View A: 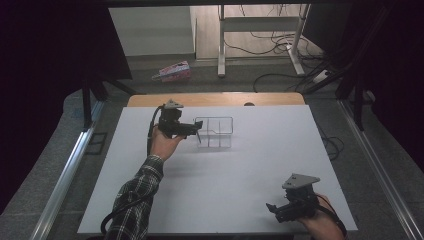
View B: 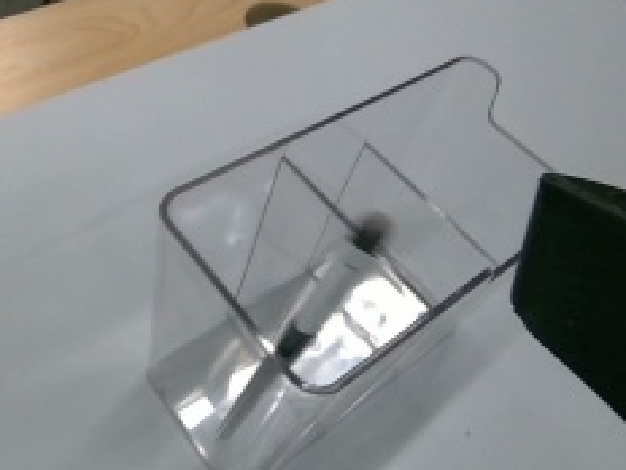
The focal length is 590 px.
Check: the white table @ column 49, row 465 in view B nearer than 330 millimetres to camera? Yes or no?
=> Yes
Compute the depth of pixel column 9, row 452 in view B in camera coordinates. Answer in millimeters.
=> 185
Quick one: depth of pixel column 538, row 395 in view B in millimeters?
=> 259
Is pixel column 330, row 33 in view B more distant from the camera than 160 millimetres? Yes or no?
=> Yes
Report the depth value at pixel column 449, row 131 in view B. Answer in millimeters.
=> 222
